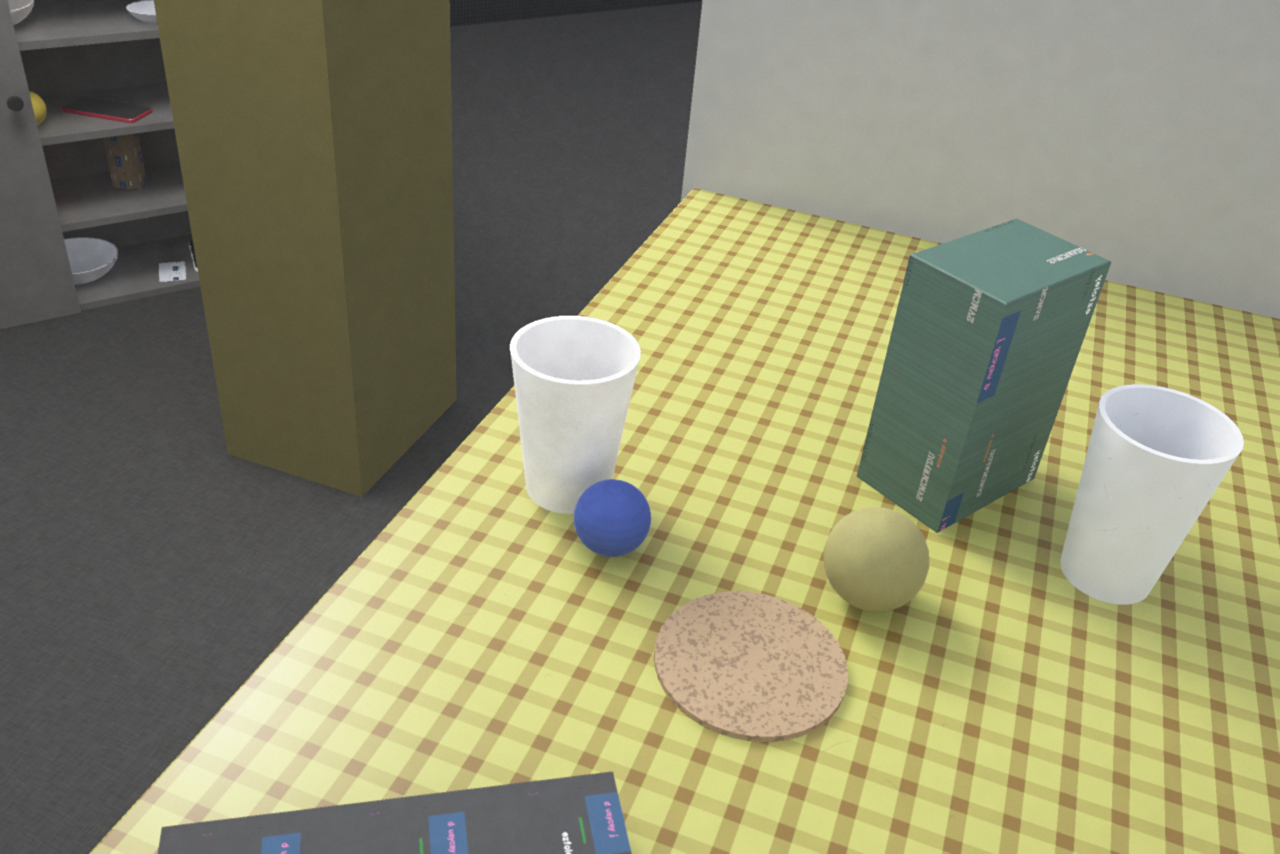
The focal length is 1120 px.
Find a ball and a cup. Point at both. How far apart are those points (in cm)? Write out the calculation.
Ball: at (876, 559), depth ≈ 56.9 cm
Cup: at (570, 411), depth ≈ 59.7 cm
Gap across the image ≈ 17.5 cm
Depth gap = 59.7 − 56.9 = 2.8 cm
Straight-line distance = √(gap across the image² + depth gap²) = √(17.5² + 2.8²) = 17.7 cm
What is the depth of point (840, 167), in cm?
99.5
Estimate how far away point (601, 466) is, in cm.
63.3
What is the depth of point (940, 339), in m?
0.613
